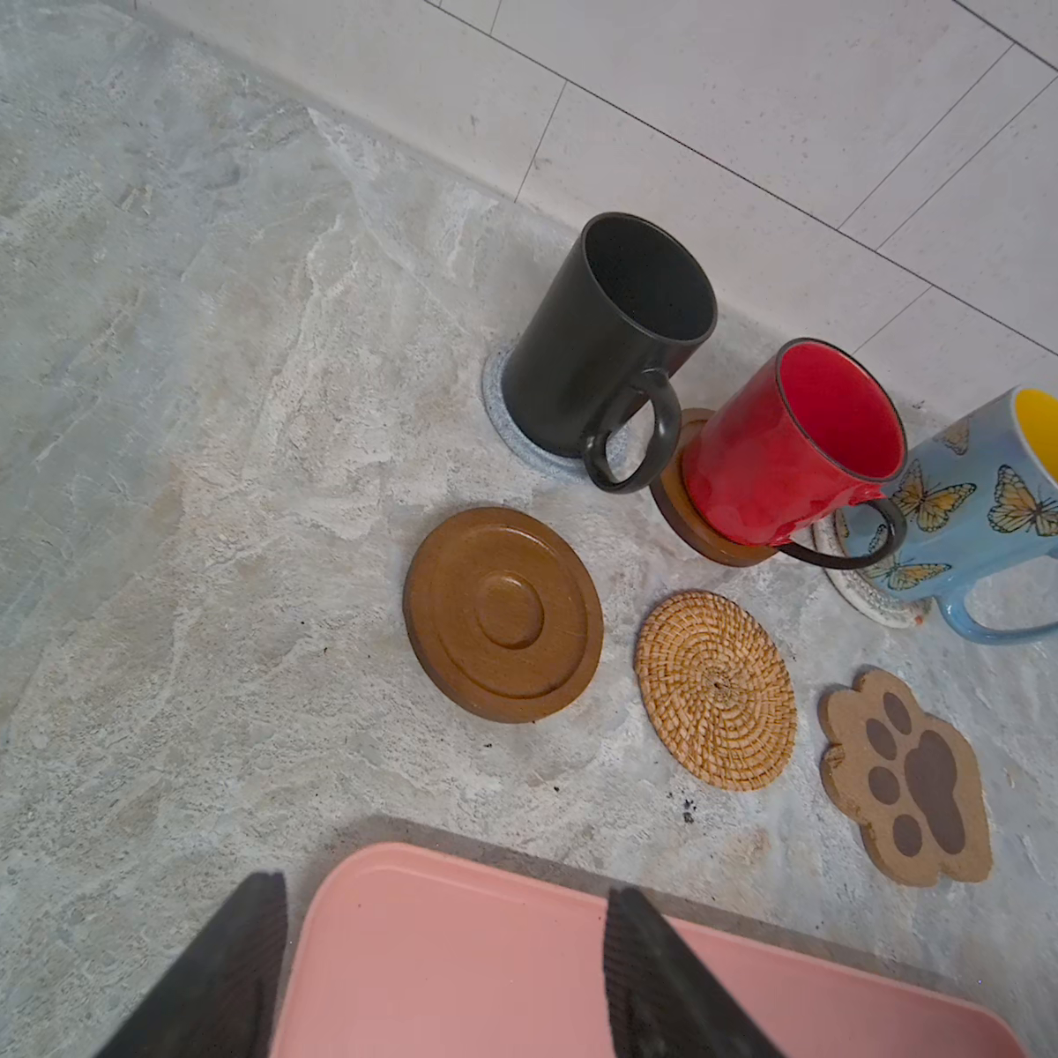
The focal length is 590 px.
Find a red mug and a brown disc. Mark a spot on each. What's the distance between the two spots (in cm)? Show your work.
Red mug: pixel (798, 450), depth ≈ 31.3 cm
Brown disc: pixel (498, 597), depth ≈ 31.7 cm
Offset in the image plane ≈ 17.4 cm
Depth offset = 31.7 - 31.3 = 0.4 cm
Distance = √(offset in the image plane² + depth offset²) = √(17.4² + 0.4²) = 17.4 cm
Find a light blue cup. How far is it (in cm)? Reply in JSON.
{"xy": [1009, 490], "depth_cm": 32.6}
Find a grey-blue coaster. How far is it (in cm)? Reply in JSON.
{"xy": [562, 468], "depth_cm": 36.8}
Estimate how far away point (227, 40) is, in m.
0.446
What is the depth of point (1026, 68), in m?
0.368
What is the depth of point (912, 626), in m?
0.422
